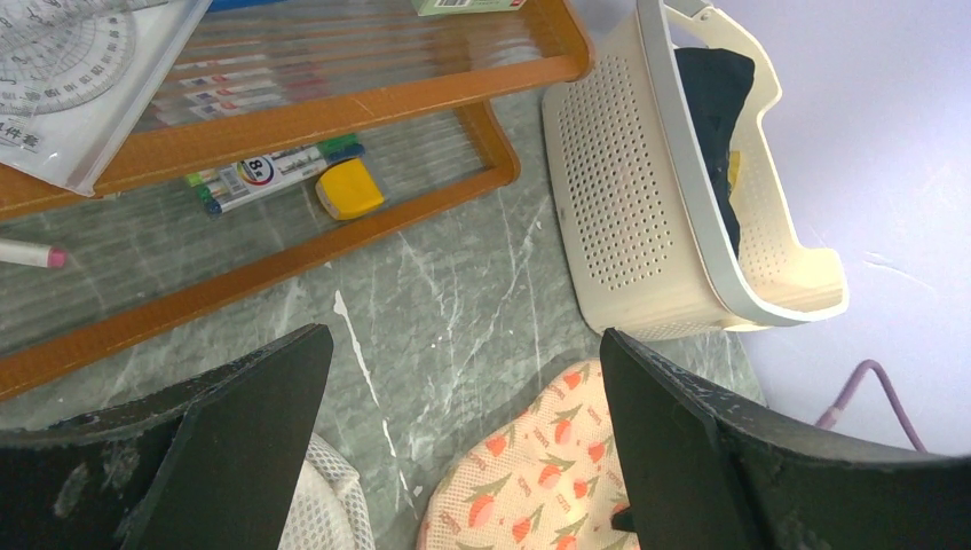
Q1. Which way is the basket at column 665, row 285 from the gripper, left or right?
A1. I'd say right.

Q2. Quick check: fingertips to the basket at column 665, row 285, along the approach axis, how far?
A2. 0.212 metres along the approach axis.

